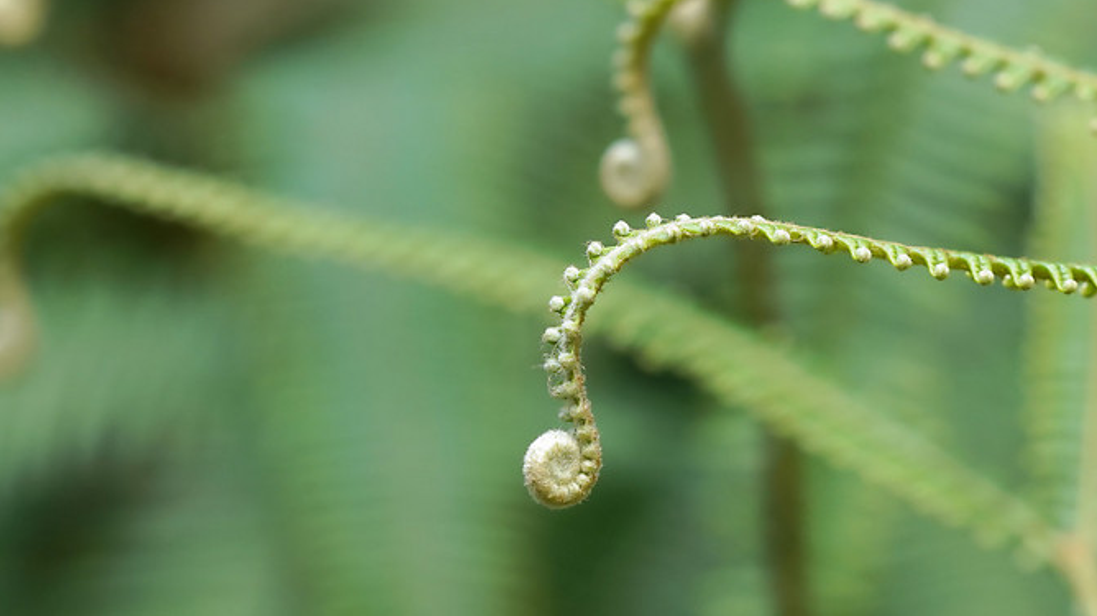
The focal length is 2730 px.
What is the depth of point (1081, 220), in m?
0.290
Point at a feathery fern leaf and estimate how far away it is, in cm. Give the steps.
Pixel: (508, 283)
Edges: (7, 188), (1028, 506)
Apparent size = √((1028 - 7)² + (506 - 188)²) = 1069 px
Physical size ≈ 9.8 cm
Depth = focal length · physical size / apparent size = 2730 · 9.8 / 1069 = 25.0 cm
